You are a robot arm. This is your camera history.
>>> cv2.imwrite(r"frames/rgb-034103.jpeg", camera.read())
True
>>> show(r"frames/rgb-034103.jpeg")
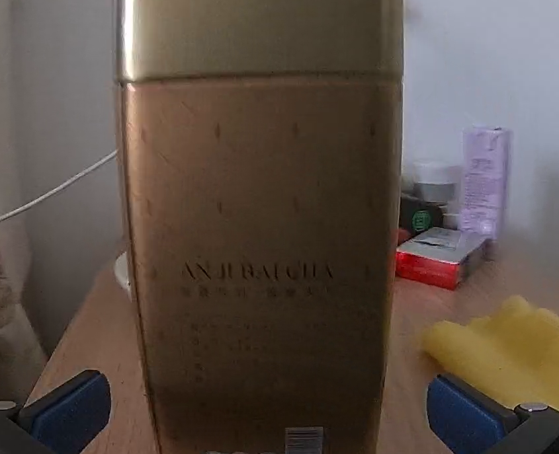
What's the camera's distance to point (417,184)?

Close to 0.579 metres.

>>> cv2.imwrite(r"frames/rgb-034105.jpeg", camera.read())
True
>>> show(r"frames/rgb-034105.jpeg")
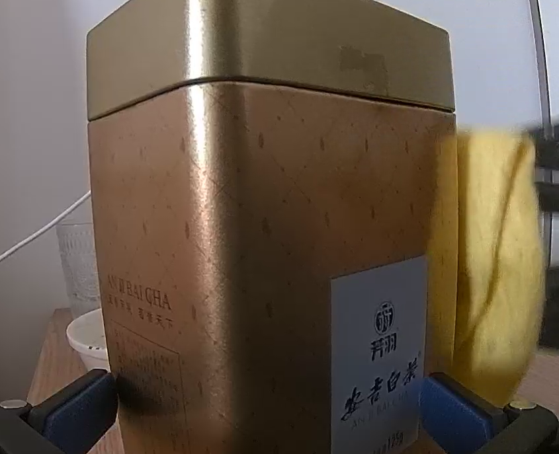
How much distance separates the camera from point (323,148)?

Looks like 0.102 metres.

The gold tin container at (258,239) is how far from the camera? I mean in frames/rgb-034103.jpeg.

That's 0.106 metres.

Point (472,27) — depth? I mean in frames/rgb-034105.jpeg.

About 0.687 metres from the camera.

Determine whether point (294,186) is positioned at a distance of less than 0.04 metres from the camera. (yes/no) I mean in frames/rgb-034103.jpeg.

no

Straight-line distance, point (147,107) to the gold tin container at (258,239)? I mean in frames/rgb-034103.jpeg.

Around 0.036 metres.

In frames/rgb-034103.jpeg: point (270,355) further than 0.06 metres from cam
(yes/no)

yes

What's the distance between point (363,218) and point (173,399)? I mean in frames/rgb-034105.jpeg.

Around 0.058 metres, point to point.

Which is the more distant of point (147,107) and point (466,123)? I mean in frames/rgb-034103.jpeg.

That would be point (466,123).

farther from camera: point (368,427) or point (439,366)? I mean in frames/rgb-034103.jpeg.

Looks like point (439,366).

